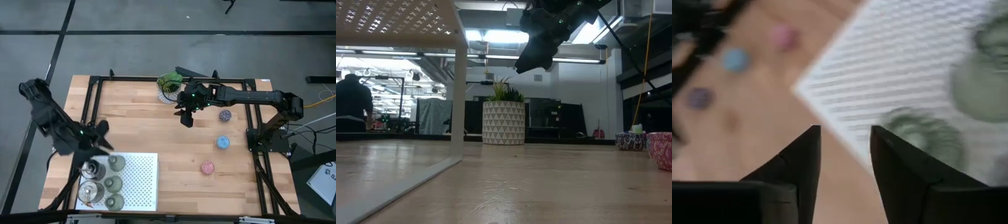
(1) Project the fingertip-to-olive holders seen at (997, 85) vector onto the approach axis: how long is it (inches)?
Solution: about 4.3 inches
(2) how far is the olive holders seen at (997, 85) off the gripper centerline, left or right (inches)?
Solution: right: 5.9 inches
